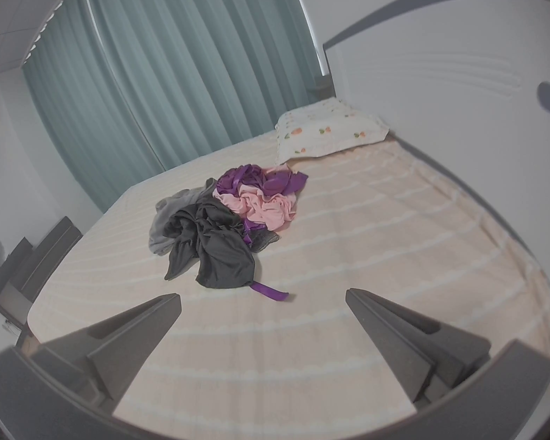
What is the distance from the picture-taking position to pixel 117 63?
2.988ft

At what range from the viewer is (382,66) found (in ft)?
1.421

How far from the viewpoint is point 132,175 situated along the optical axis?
1.703 m

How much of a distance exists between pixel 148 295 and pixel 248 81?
1.531 m

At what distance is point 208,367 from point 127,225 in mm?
873

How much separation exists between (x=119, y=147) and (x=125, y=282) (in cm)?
187.2

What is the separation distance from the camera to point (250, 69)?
1.130 m

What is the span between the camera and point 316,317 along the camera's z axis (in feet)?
0.881

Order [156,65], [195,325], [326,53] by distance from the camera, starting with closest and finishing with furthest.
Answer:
[195,325], [326,53], [156,65]

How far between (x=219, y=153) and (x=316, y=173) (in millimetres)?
860

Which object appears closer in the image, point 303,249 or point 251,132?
point 303,249

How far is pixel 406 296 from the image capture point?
242 millimetres

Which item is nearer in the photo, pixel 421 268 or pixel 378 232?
pixel 421 268

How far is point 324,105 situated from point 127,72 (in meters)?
1.744

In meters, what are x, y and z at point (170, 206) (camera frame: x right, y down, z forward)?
(-0.314, -0.038, 0.495)

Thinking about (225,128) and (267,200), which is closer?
(267,200)

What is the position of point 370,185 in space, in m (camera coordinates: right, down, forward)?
(0.257, -0.089, 0.454)

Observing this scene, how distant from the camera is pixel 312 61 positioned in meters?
1.129

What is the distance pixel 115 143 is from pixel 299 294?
2305 mm

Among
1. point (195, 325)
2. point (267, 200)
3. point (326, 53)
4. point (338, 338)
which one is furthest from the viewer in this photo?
point (326, 53)

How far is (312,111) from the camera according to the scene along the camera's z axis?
2.976 ft

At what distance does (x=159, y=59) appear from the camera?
0.974 m

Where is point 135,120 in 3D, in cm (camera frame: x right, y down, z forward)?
(-134.7, -95.0, 130.4)
